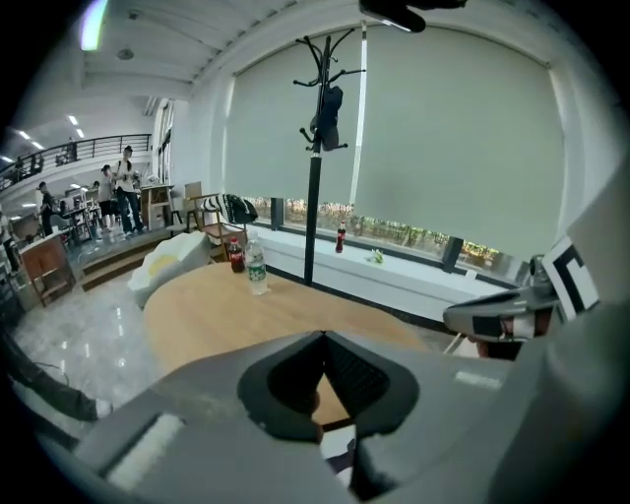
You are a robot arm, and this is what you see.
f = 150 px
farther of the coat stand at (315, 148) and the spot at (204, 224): The spot at (204, 224)
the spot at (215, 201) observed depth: 100.9 centimeters
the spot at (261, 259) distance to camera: 46.8 centimeters
